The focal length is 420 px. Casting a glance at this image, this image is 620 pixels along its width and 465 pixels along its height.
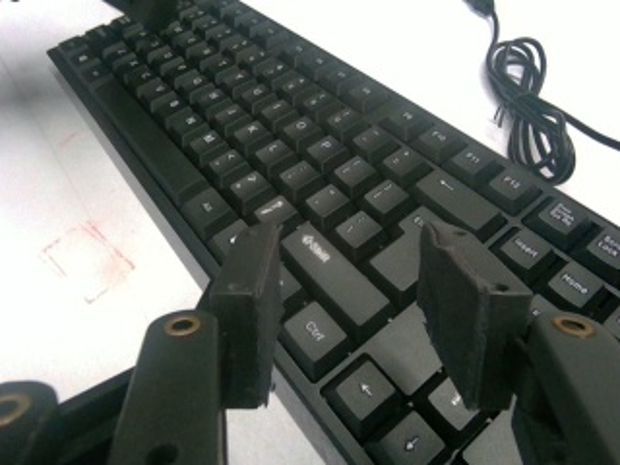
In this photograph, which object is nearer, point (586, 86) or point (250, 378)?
point (250, 378)

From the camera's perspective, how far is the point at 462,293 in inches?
3.05

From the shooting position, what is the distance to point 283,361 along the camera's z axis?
137 millimetres

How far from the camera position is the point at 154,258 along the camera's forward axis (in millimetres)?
186

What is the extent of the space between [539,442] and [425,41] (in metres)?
0.270

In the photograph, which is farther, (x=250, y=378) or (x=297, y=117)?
(x=297, y=117)

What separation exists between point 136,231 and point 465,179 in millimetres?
148

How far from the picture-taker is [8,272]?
0.614ft

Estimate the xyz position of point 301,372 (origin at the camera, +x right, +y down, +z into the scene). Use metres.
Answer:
(-0.003, 0.045, 0.134)

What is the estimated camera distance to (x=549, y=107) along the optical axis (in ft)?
0.651

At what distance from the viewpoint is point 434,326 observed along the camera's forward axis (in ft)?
0.297

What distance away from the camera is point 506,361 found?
73 mm

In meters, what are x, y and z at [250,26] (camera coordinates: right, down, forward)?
(-0.037, -0.129, 0.263)

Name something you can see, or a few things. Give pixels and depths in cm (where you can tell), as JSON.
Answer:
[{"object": "faint red square", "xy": [86, 260], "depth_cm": 18.8}, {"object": "cable", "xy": [531, 117]}, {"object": "keyboard", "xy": [291, 146], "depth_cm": 19.5}]

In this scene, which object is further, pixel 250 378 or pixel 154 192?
pixel 154 192

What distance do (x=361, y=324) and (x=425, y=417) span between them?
0.033 meters

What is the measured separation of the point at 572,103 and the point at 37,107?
1.043ft

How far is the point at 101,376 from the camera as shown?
15.5 centimetres
